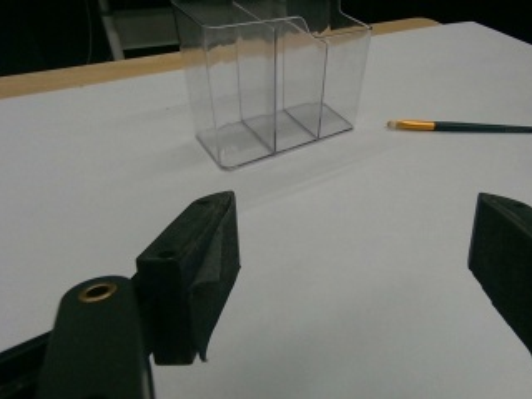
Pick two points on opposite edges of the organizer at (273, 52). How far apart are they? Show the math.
True span ≈ 13.0 cm
Opposite edges: (187, 84), (359, 84)
Apparent span = 359 - 187 = 172 px
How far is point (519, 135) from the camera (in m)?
0.343
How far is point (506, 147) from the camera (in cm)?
32.4
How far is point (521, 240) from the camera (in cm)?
7.7
